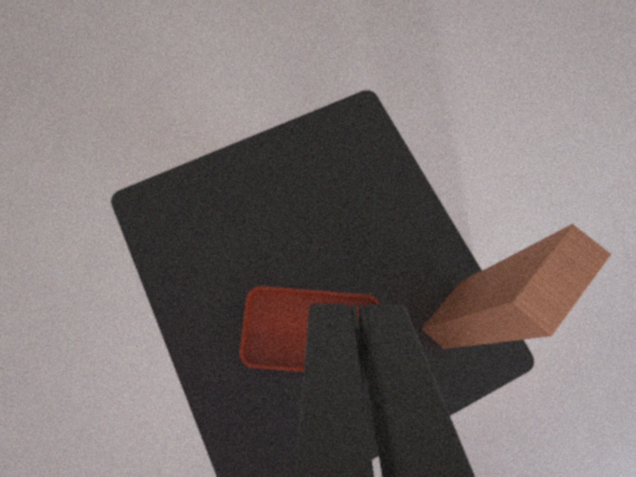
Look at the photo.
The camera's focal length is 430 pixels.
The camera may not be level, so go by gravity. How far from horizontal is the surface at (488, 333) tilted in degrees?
90
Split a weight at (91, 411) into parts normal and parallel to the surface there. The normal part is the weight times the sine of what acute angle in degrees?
90
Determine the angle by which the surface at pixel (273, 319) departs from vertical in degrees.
90
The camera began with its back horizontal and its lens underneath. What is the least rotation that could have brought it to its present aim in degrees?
16
